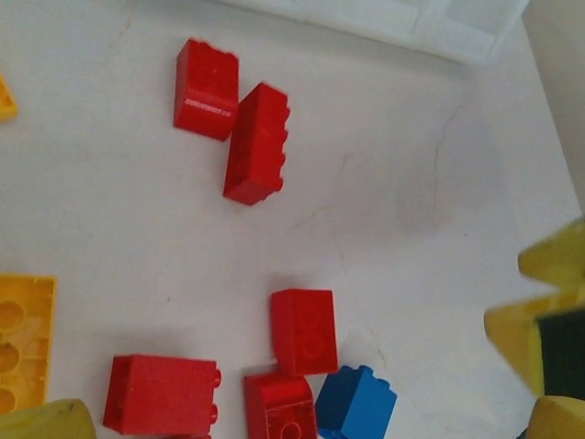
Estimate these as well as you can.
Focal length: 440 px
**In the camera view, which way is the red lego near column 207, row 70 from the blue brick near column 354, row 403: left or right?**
left

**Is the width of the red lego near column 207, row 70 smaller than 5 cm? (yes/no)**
yes

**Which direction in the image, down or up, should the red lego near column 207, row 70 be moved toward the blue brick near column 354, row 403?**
down

